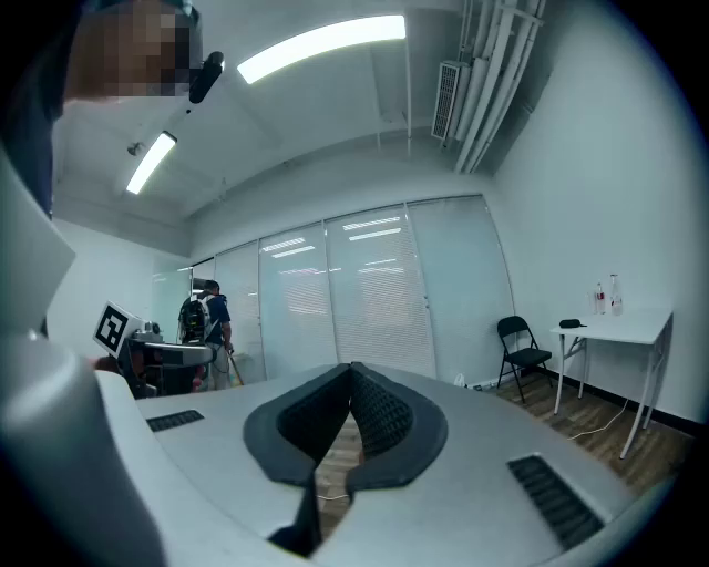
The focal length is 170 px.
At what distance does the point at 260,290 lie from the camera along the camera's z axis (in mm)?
2281

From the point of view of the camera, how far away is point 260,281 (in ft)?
7.551

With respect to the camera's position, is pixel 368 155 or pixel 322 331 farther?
pixel 368 155

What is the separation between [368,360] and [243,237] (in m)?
2.715

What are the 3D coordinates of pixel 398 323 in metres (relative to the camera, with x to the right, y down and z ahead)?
(0.524, 0.497, 1.833)

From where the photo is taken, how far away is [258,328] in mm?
2199

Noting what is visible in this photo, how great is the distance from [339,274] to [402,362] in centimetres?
129.2

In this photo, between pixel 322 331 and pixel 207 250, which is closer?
pixel 322 331

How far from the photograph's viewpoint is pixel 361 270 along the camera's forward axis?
2016 millimetres

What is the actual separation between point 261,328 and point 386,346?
1719 millimetres

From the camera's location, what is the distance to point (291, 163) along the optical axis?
8.238 ft

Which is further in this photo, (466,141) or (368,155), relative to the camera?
(368,155)

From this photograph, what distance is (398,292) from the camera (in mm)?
1886

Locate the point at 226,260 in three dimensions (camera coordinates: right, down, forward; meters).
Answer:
(-2.211, -0.343, 2.537)

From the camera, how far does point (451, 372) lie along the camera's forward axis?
1625 mm

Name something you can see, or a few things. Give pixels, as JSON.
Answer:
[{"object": "folding chair", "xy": [521, 347]}]

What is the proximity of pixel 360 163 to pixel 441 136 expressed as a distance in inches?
47.30

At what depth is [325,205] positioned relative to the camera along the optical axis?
7.406ft
